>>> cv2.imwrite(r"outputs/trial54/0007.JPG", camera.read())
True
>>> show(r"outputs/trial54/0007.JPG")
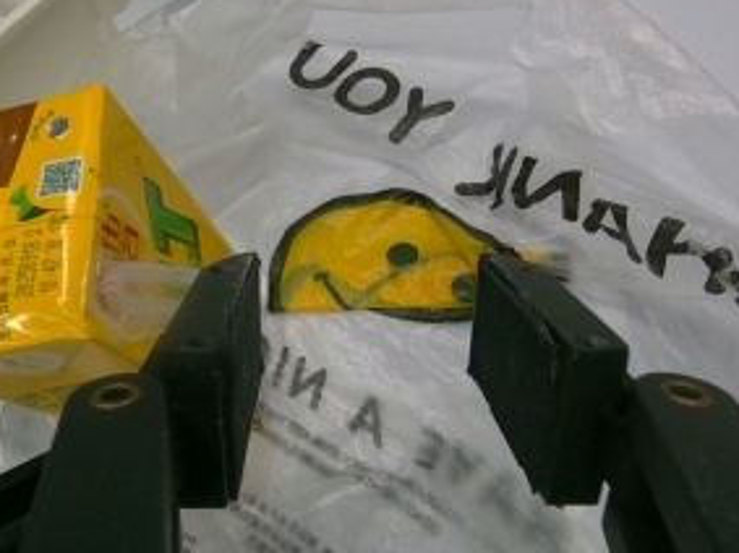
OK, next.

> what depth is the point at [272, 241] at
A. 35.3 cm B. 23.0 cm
B
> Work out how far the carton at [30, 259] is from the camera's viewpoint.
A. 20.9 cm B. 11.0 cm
B
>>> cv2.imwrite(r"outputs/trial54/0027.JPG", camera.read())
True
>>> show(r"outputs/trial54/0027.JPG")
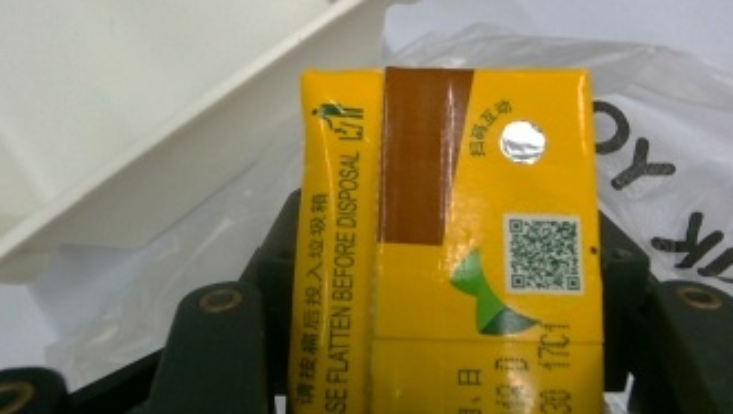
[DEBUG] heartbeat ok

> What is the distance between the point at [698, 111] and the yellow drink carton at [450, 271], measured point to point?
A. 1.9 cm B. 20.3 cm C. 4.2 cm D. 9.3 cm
B
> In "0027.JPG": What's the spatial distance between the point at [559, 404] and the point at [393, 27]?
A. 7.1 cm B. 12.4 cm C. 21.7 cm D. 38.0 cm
C
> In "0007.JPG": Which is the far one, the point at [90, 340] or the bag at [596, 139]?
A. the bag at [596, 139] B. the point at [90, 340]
A
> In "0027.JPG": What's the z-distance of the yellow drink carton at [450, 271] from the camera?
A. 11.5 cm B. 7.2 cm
B
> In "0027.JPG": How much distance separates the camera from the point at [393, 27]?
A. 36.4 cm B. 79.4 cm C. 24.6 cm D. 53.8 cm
C
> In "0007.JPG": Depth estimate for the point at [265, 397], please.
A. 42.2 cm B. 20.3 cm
B
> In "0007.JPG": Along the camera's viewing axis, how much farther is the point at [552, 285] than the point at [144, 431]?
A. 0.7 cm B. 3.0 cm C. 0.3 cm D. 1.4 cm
B
